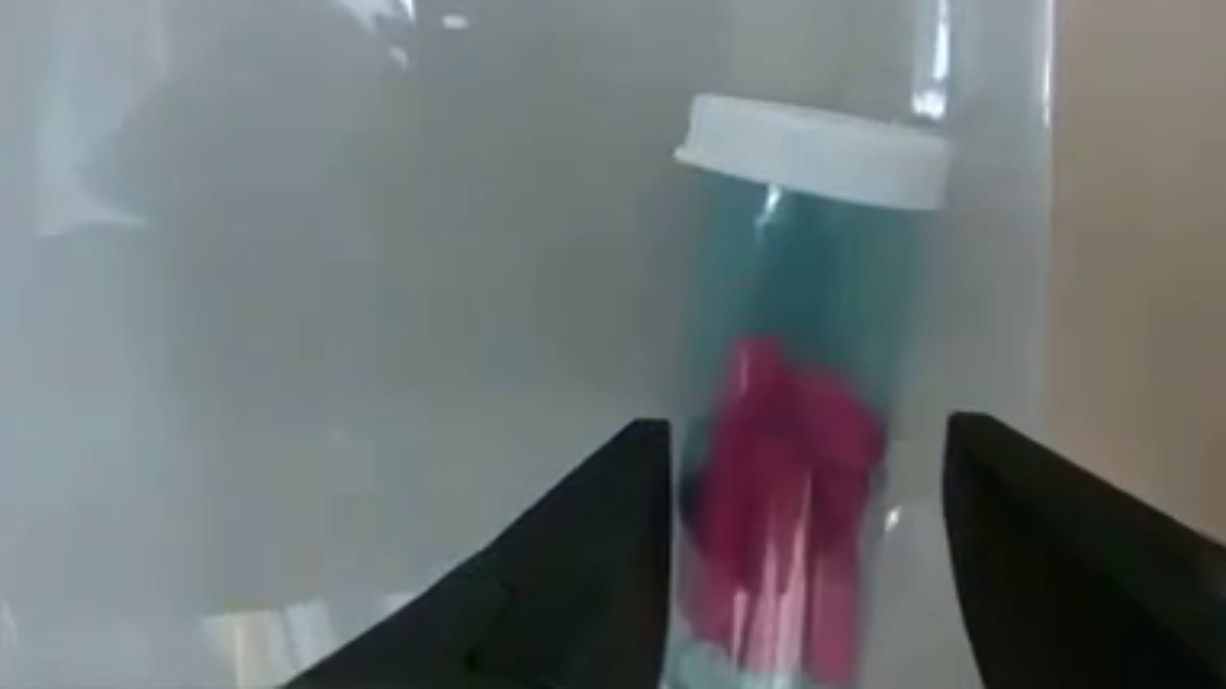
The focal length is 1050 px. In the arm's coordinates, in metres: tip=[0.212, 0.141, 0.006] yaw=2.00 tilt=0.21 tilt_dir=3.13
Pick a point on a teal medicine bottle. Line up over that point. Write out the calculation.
Teal medicine bottle: at (796, 416)
Going straight down, the gripper lands at: (835, 470)
Error right in the image ≈ -0.004 m
Error up in the image ≈ 0.006 m
Image right, in the arm's axes = (cos(yaw), sin(yaw)) = (cos(2.00), sin(2.00)) = (-0.416, 0.909)
Image up, in the arm's axes = (-sin(yaw), cos(yaw)) = (-0.909, -0.416)
Move = error right × image right + error up × image up = -0.004 × (-0.416, 0.909) + 0.006 × (-0.909, -0.416) = (-0.004, -0.006) m
New position = tip + move = (0.212, 0.141) + (-0.004, -0.006) = (0.208, 0.135) m
Length of the move = √((-0.004)² + (-0.006)²) = 0.007 m
Lined up already (within 0.02 m)? 0.007 < 0.02, so yes
